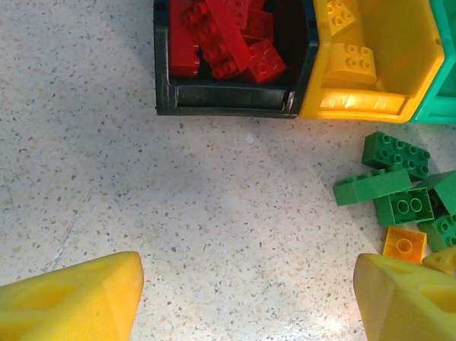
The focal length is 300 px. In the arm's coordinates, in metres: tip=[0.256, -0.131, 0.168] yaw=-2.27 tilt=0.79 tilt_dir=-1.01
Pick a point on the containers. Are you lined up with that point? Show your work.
Containers: at (228, 99)
Going straight down, the gripper lands at: (190, 251)
Offset right in the image: about 0.020 m
Offset up in the image: about 0.120 m
Image right, in the arm's axes = (cos(yaw), sin(yaw)) = (cos(-2.27), sin(-2.27)) = (-0.644, -0.765)
Image up, in the arm's axes = (-sin(yaw), cos(yaw)) = (0.765, -0.644)
Move = offset right * image right + offset up * image up = 0.020 * (-0.644, -0.765) + 0.120 * (0.765, -0.644) = (0.079, -0.093) m
Target = tip + move = (0.256, -0.131) + (0.079, -0.093) = (0.335, -0.224) m
Distance to move = sqrt(0.079^2 + (-0.093)^2) = 0.122 m
Lined up (within 0.02 m)? 0.122 >= 0.02, so no
